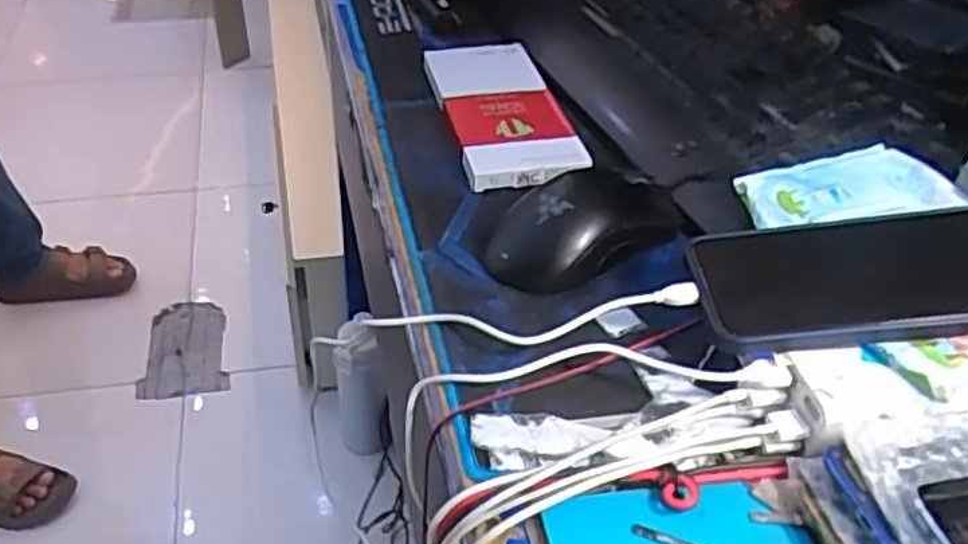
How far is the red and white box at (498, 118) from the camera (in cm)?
59.8
